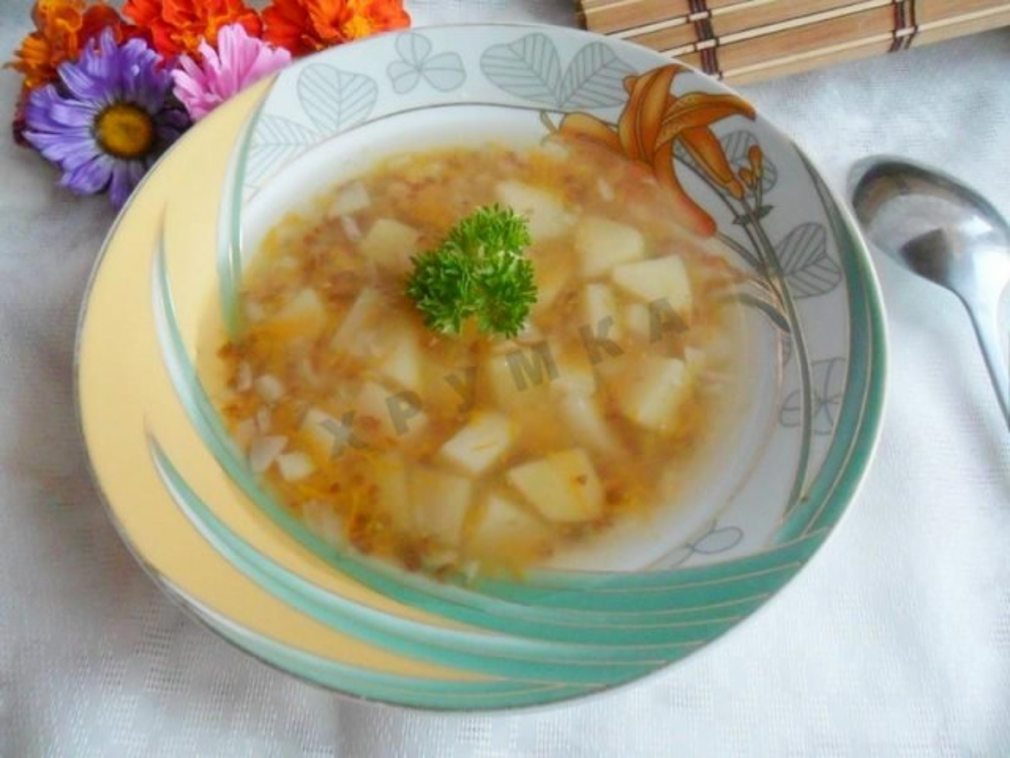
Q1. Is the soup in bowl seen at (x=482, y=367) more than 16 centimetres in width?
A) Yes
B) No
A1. A

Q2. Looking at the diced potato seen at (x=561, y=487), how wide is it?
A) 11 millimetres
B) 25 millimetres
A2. B

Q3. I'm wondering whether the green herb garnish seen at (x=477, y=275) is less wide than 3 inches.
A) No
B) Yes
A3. B

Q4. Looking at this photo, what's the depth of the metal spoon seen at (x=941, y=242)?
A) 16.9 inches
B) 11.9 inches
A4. A

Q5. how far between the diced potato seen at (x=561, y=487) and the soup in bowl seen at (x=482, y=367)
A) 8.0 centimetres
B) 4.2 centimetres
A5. B

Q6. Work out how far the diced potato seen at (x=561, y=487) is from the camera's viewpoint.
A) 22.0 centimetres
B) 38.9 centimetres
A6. B

